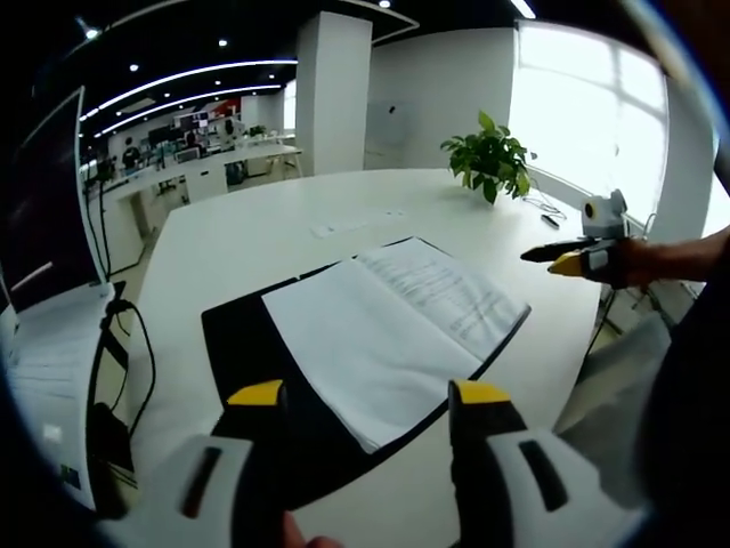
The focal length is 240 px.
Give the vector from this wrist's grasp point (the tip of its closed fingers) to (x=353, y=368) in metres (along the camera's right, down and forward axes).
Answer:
(-0.021, 0.055, 0.158)

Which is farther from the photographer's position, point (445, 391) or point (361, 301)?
point (361, 301)

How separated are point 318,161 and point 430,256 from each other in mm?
2621

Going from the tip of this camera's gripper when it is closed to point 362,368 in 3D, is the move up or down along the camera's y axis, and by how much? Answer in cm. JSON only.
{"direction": "down", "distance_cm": 5.5}

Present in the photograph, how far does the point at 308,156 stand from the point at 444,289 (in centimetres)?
280.0

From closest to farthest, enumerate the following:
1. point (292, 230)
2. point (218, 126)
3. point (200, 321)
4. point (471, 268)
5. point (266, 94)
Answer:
point (200, 321) < point (471, 268) < point (292, 230) < point (218, 126) < point (266, 94)

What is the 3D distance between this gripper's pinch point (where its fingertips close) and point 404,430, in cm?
14.5

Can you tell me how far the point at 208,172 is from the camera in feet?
5.50

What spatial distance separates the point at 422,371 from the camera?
0.883ft

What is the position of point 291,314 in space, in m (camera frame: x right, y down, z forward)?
(-0.114, 0.060, 0.341)

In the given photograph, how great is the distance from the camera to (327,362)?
0.28m

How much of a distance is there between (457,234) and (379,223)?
0.21 metres

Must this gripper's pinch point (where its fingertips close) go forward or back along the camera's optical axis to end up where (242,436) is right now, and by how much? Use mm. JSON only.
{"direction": "back", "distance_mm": 56}

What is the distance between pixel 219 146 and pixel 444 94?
3.71m

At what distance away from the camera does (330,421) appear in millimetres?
218

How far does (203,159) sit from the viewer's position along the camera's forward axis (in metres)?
2.15

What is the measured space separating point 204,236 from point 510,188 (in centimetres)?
114.0

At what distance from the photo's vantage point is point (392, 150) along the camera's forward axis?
3.14m

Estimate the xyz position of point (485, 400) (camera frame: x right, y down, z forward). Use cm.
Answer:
(4.8, 5.1, 7.9)

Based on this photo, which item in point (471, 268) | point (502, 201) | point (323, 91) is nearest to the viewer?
point (471, 268)

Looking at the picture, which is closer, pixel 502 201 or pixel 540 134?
pixel 502 201

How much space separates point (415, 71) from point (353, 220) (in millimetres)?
3149

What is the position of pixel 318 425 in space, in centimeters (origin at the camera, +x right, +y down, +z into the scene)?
(-5.2, 15.9, 21.3)

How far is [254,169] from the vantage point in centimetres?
413.7

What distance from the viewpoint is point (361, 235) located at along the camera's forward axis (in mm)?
562

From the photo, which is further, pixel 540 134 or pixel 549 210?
pixel 540 134

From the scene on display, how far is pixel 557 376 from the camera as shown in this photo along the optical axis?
25.2cm
